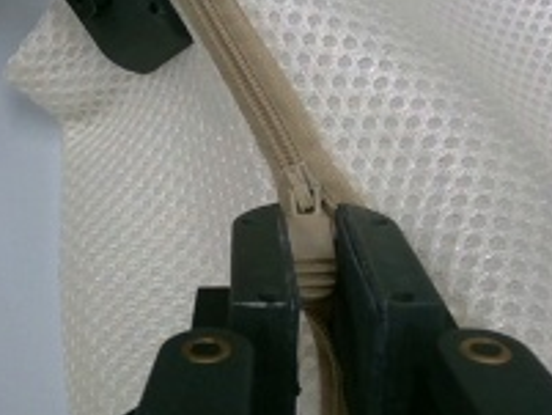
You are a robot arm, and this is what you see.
> How far into the scene is the point at (542,298), counting from the camera (millimeters)? No need to be exact.
118 millimetres
> I want to know how far the point at (542,136) is from the camera. In millimeters, please. No need to be exact.
172 millimetres
> depth from camera for the point at (276,94)
In millimeters, please. No need to be exact.
120 millimetres
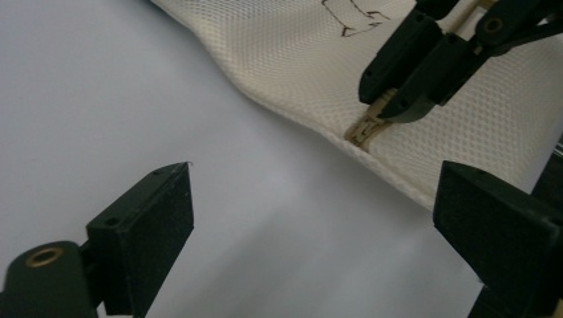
> How far into the scene is the point at (449,65), counting from the camera (millimeters)? No need to be exact.
126 millimetres
> I want to know how far the point at (347,302) is from the camera. In millimeters, please. No need to be exact.
149 millimetres
> depth from camera for the point at (438,302)
In millimeters, please. No need to be exact.
138 millimetres
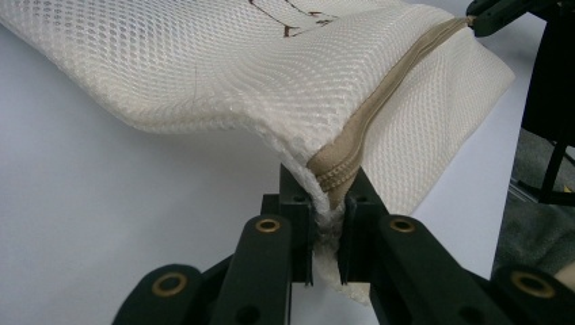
> How far into the scene is the point at (157,156), counting from the camera (millimeters)? No need to be exact.
196 millimetres
> I want to know how far the point at (137,262) is from the camera. In millimeters, please. No need to be exact.
158 millimetres
> depth from camera for the point at (414,274)
In millimeters, please. No need to be exact.
55 millimetres
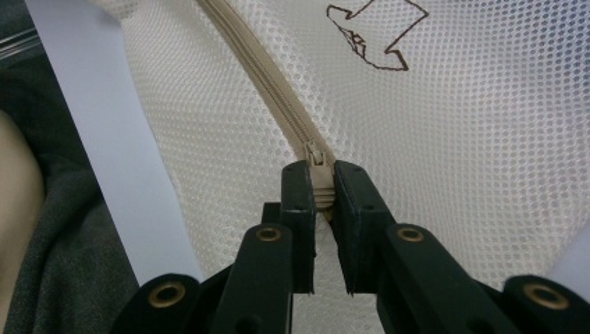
> How far into the scene is the point at (441,74), counting from the camera (millimeters)? No need to be exact.
181 millimetres
> I want to know how far the point at (379,160) is from the camera. In millimeters, please. No need to be exact.
139 millimetres
> depth from camera for the point at (173,138)
In millimeters, please. No need to be exact.
162 millimetres
